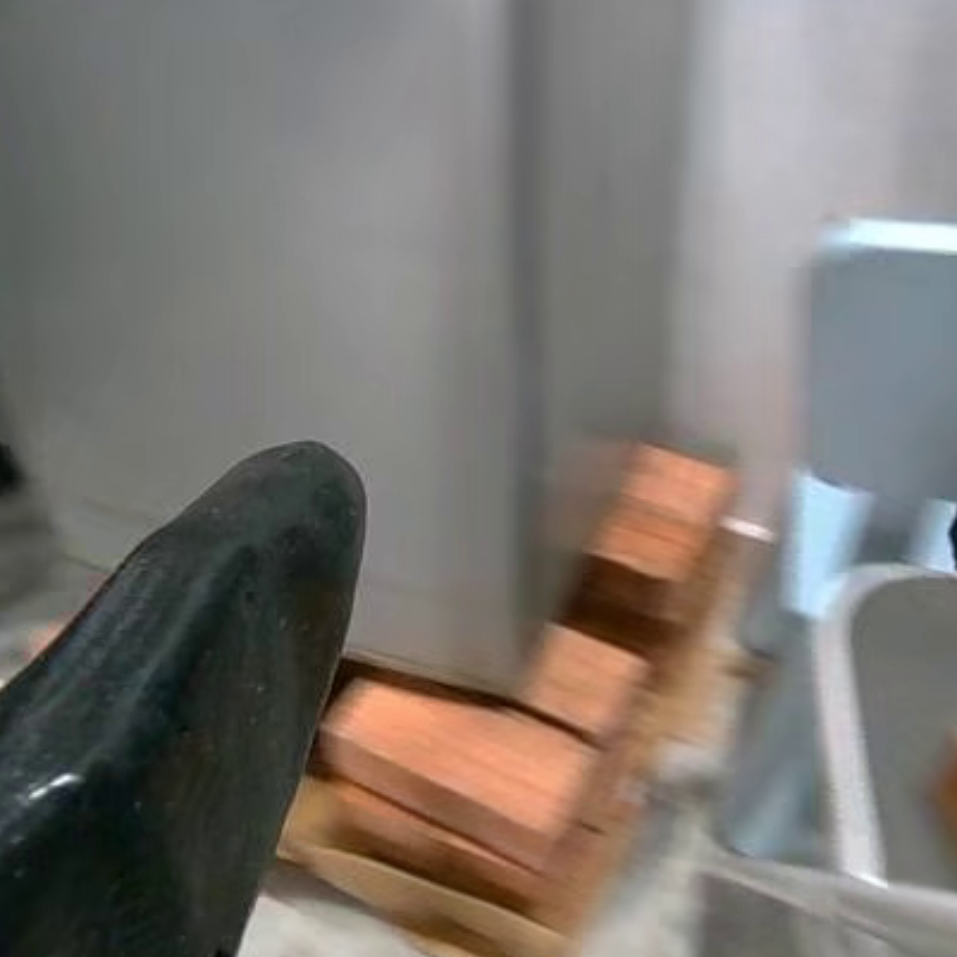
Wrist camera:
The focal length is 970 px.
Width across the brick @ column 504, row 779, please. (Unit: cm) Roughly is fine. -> 9 cm
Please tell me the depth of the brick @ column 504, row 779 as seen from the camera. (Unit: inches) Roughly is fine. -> 28 in
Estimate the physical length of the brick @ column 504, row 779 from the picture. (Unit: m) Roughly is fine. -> 0.21 m
